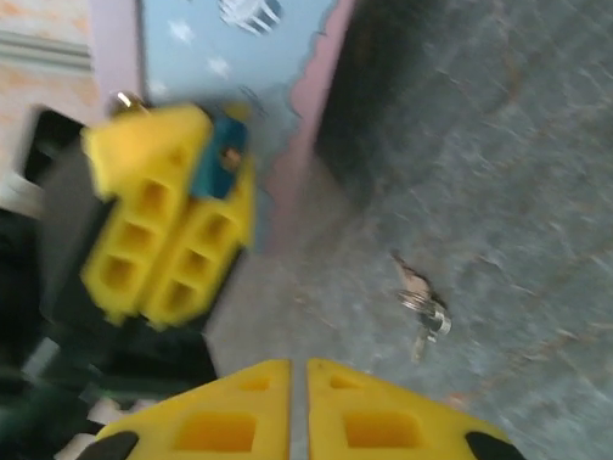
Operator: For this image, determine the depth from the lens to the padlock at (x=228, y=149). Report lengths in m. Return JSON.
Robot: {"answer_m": 0.145}
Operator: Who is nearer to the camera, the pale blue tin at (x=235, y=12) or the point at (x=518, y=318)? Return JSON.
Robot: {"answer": "pale blue tin at (x=235, y=12)"}
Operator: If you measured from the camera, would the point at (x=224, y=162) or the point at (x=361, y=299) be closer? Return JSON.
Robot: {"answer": "point at (x=224, y=162)"}
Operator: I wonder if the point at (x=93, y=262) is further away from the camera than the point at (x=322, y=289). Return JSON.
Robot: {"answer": false}
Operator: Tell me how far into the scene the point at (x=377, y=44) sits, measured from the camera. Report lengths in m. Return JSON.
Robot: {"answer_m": 0.223}
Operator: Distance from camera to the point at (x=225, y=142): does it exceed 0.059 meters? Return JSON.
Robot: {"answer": true}
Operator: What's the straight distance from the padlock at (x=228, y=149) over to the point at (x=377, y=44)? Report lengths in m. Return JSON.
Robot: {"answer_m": 0.117}
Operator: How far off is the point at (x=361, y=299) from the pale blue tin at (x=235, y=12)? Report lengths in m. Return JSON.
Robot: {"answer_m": 0.147}
